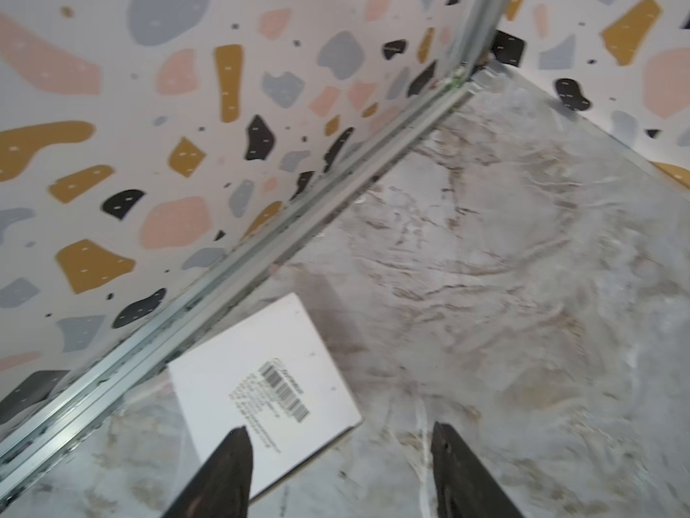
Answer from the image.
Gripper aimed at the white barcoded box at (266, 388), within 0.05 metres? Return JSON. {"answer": false}
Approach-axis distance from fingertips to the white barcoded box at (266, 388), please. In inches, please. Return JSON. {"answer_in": 3.3}
